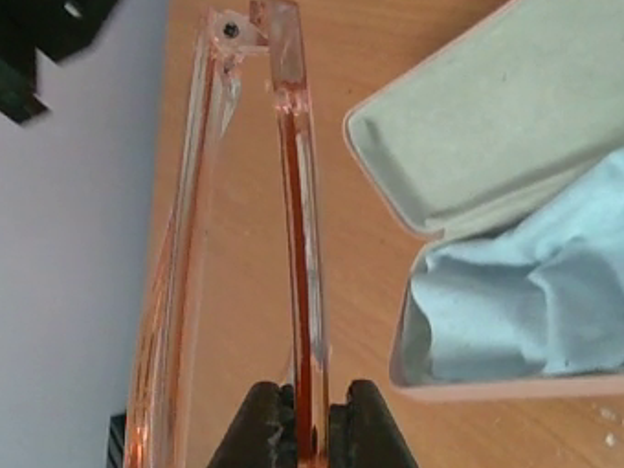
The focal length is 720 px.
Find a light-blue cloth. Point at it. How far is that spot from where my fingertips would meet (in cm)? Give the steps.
Where the fingertips would meet: pixel (311, 408), depth ~ 9.6 cm
Light-blue cloth: pixel (613, 278), depth ~ 23.3 cm
Forward = object depth - fingertip depth = 23.3 - 9.6 = 13.7 cm
Right of the fingertips ~ 10.0 cm
Down from the fingertips ~ 0.5 cm
Total distance = sqrt(forward**2 + right**2 + down**2) = sqrt(13.7**2 + 10.0**2 + 0.5**2) = 17.0 cm
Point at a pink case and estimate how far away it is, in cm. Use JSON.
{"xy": [388, 120], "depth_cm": 32.0}
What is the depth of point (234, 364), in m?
0.537
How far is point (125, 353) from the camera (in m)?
0.819
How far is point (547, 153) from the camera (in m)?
0.270
